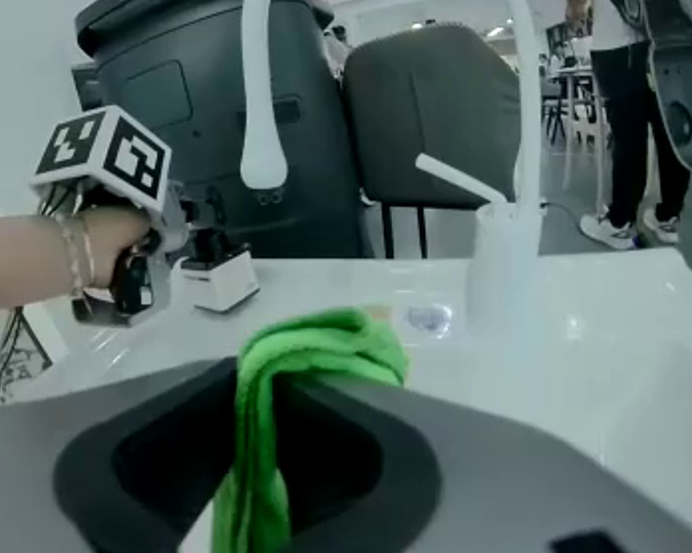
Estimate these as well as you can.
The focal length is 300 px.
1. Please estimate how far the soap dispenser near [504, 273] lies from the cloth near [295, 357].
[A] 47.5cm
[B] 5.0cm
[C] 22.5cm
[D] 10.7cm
C
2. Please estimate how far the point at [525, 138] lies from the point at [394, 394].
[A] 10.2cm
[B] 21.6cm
B
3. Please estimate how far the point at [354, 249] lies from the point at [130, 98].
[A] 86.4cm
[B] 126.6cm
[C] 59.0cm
C
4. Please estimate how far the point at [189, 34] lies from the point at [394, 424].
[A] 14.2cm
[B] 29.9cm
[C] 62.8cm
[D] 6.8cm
C
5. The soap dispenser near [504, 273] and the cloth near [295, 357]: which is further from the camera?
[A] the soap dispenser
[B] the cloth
A
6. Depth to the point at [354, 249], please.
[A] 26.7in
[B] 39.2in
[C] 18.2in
A
